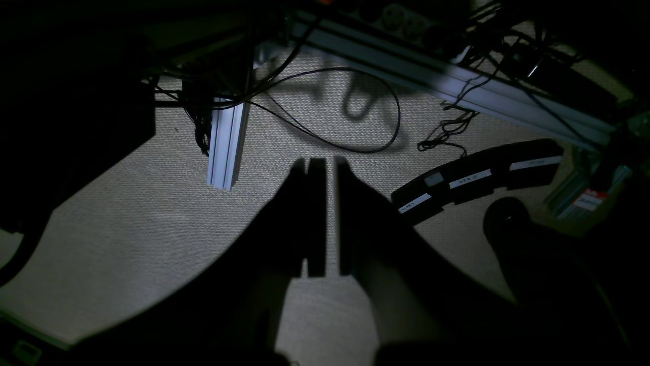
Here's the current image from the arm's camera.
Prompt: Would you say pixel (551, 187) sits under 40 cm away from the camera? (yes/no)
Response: No

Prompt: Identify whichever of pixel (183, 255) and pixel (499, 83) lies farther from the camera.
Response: Pixel (183, 255)

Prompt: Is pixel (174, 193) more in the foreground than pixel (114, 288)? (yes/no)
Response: Yes

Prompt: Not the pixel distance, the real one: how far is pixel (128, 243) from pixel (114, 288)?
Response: 26.1 cm

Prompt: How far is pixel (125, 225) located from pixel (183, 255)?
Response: 18.8 cm

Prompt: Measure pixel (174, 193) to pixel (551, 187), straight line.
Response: 96.0 cm

